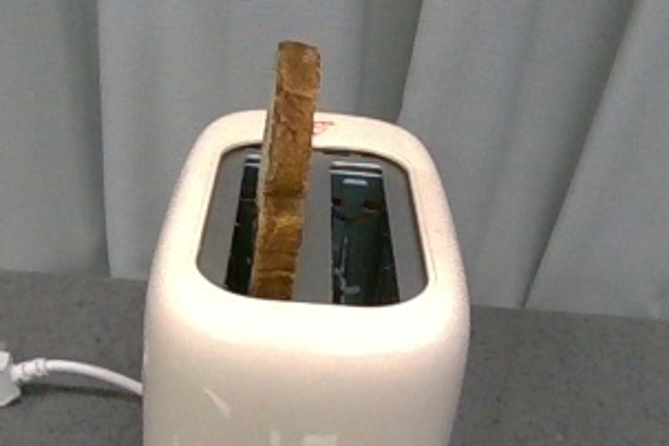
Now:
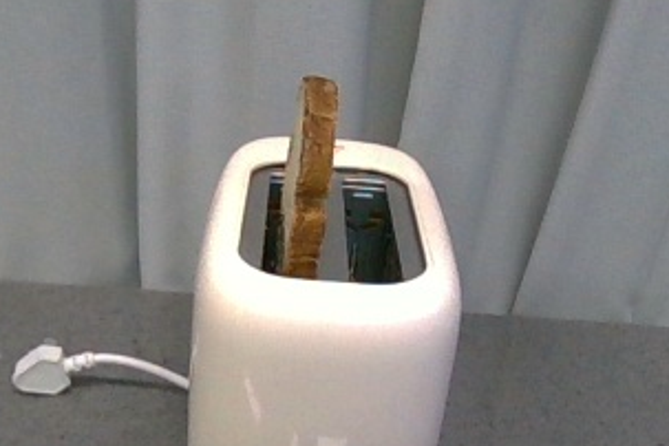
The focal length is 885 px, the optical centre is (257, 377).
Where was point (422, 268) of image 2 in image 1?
[423, 282]
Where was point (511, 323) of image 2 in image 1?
[524, 318]
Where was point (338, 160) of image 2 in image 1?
[325, 142]
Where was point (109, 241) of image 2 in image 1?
[72, 224]
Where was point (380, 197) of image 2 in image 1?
[375, 185]
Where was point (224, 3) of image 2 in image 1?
out of view
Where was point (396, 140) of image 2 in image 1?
[396, 111]
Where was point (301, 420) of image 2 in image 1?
out of view
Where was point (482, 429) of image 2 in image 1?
out of view
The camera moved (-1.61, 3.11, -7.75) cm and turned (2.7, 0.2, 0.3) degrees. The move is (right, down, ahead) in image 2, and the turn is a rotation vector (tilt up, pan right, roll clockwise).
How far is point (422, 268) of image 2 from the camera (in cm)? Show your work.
In image 1: (423, 282)
Lens distortion: small
With the camera's turn undone = (423, 282) rotated by (-2.7, -0.2, -0.3) degrees = (419, 323)
Shift in y = 323 - 268 = 55 px
Pixels from centre = 323 - 377 = -54 px
Depth = (focal length * move down - pixels from centre * move ahead) / shift = (885 * 3.11 - (-54) * (-7.75)) / 55 = (2752.35 - 418.5) / 55 = 2333.85 / 55 = 42.4 cm
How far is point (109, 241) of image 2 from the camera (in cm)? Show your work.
In image 1: (72, 224)
Lens distortion: small
With the camera's turn undone = (72, 224) rotated by (-2.7, -0.2, -0.3) degrees = (69, 268)
Shift in x = 69 - 109 = -40 px
Pixels from centre = 69 - 257 = -188 px
Depth = (focal length * move right - pixels from centre * move ahead) / shift = (885 * (-1.61) - (-188) * (-7.75)) / (-40) = (-1424.85 - 1457) / (-40) = -2881.85 / (-40) = 72.0 cm
